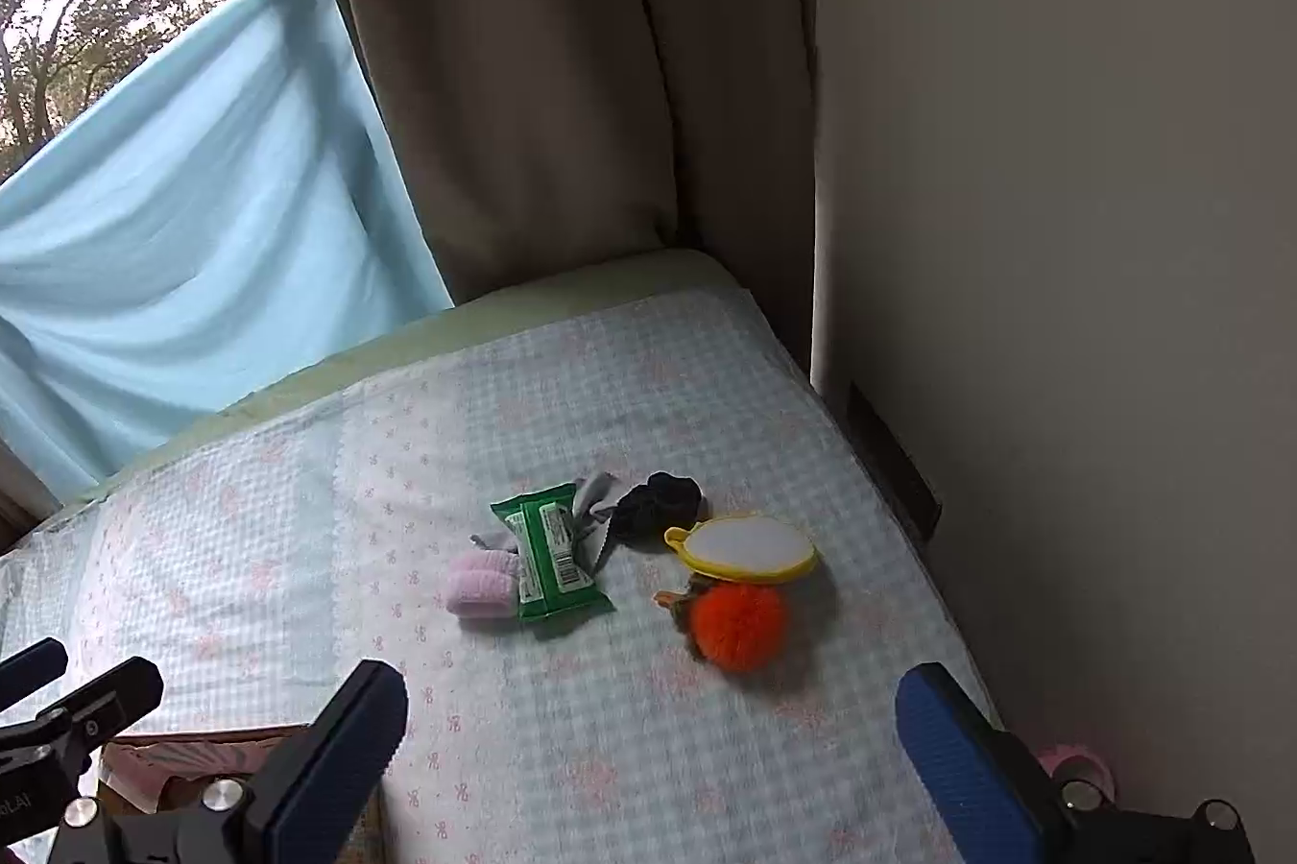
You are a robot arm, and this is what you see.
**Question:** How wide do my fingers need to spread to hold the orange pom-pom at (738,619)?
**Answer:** The orange pom-pom at (738,619): about 6.9 cm.

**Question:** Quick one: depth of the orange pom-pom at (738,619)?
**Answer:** Estimated at 40.6 cm.

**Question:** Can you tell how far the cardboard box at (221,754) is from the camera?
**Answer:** Estimated at 38.7 cm.

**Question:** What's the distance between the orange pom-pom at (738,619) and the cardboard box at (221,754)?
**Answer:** It's about 46.5 cm.

